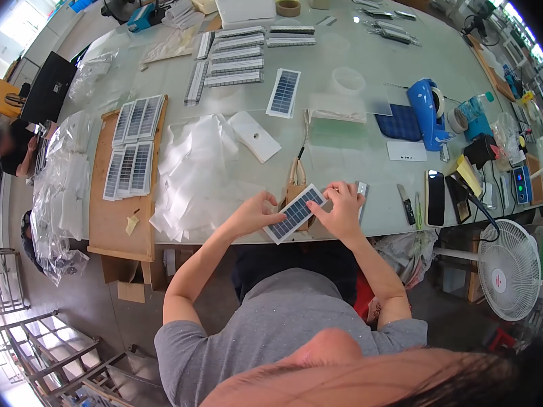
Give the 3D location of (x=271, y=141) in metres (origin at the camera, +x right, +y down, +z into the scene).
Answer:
(0.001, -0.149, 0.490)

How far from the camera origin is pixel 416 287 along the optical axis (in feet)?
4.00

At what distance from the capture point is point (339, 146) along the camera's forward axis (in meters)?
0.51

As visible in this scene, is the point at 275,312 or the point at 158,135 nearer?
the point at 275,312

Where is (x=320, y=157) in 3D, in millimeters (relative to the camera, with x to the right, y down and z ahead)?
(123, -116, 509)

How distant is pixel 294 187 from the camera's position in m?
0.47

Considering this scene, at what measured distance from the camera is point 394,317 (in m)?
0.33

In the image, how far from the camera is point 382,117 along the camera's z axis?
0.52 meters

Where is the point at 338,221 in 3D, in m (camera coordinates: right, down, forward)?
(0.133, 0.035, 0.403)

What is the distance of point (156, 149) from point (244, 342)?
1.704 feet

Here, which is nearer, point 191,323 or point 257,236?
point 191,323

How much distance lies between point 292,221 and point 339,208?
0.348ft

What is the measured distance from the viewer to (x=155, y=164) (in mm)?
499

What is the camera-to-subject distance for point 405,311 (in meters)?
0.33

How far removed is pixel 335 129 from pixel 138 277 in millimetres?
1277

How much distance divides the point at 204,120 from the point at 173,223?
0.27 m

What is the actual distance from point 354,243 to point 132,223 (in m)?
0.56

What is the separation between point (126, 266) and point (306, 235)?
1125mm

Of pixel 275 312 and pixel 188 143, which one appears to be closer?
pixel 275 312

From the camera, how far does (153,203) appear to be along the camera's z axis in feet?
1.61

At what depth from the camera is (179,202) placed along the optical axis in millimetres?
454
